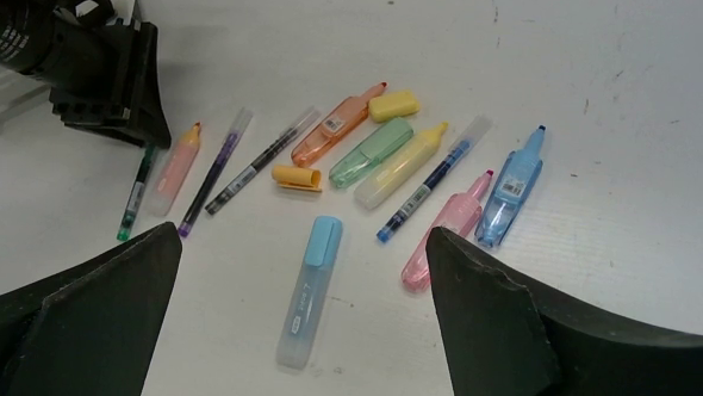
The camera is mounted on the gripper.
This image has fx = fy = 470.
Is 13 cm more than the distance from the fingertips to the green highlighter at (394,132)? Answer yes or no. no
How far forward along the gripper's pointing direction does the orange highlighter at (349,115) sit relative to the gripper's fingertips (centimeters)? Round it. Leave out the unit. 24
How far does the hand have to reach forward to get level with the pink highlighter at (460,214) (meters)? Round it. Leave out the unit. 0.13
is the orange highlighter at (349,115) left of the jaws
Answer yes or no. no
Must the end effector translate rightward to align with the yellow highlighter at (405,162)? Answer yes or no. yes
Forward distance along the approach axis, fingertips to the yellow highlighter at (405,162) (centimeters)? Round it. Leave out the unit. 18
